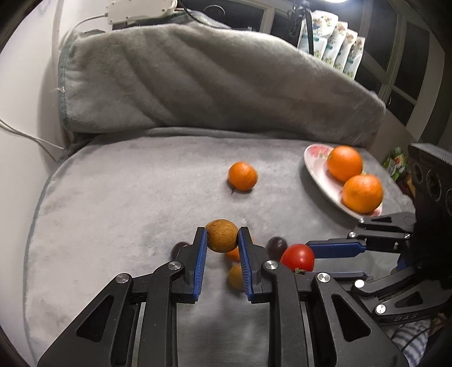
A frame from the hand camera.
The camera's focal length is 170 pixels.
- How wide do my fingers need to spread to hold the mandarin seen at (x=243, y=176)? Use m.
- I'd estimate 0.038 meters.
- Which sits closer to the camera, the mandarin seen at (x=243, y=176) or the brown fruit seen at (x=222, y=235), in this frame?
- It looks like the brown fruit is nearer.
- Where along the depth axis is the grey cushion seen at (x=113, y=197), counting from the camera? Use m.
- The camera is 0.177 meters from the grey cushion seen at (x=113, y=197).
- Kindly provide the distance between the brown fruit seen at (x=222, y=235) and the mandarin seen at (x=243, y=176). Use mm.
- About 101 millimeters apart.
